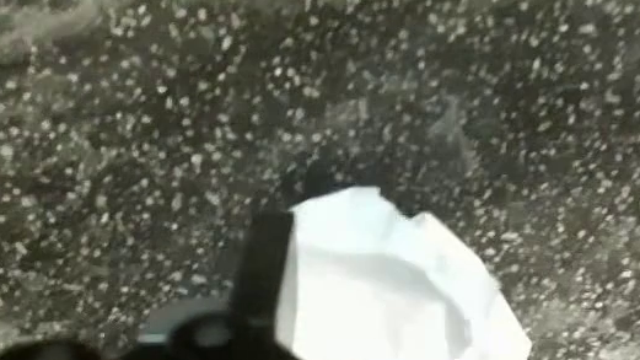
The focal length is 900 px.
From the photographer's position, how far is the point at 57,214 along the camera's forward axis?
0.25 meters

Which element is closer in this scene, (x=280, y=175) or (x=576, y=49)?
(x=576, y=49)

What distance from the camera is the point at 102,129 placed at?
0.24 meters

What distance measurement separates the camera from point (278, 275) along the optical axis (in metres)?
0.13

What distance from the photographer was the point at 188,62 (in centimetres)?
22.6

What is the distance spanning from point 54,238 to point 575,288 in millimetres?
151

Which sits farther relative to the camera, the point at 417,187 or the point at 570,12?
the point at 417,187

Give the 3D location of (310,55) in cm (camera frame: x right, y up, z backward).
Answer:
(-0.2, 3.1, -22.6)

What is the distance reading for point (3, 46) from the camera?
0.22 meters

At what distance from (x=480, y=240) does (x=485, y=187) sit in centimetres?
1.8

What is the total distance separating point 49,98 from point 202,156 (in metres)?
0.04

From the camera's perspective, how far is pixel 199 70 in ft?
0.75

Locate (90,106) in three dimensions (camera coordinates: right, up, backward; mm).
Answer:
(-58, 19, -232)

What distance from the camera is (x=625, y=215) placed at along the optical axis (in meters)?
0.25

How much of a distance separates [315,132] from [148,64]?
4.6 centimetres

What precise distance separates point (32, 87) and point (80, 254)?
54mm

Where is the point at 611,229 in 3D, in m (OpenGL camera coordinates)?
(0.084, -0.014, -0.257)

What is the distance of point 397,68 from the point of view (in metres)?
0.23

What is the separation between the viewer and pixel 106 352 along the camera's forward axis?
282 mm
